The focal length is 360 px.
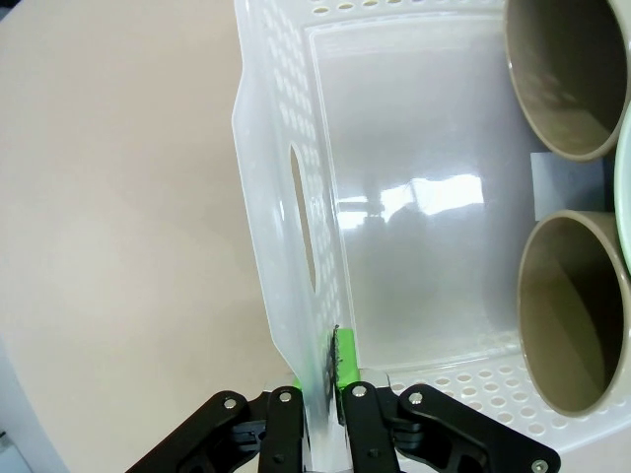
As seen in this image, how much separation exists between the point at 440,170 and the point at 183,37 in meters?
0.17

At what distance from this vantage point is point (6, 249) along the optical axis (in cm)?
25.5

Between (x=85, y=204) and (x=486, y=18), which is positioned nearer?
(x=486, y=18)

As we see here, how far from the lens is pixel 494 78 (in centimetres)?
15.6

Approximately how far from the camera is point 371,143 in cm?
17.5

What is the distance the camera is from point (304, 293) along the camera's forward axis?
106 mm

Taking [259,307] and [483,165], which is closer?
[483,165]

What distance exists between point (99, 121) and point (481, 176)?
0.25 meters

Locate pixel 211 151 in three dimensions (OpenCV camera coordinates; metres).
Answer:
(-0.061, -0.053, 0.199)

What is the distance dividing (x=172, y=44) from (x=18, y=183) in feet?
0.64

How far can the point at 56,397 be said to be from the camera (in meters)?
0.28

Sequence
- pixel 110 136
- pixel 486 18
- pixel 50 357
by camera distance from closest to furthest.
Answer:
pixel 486 18 → pixel 110 136 → pixel 50 357

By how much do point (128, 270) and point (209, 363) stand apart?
0.280 ft

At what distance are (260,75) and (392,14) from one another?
10.9 centimetres

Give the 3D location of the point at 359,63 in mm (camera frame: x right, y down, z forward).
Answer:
(23, -92, 168)

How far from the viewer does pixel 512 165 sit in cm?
16.3

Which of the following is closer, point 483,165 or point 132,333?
point 483,165

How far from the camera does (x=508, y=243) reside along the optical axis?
171 mm

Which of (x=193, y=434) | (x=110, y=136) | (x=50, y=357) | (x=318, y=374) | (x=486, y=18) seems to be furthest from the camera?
(x=50, y=357)

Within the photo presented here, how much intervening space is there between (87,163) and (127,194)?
1.85 inches

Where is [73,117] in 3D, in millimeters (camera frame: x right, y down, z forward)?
(-182, -93, 214)

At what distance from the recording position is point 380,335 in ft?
0.64

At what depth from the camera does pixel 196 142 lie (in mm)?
200
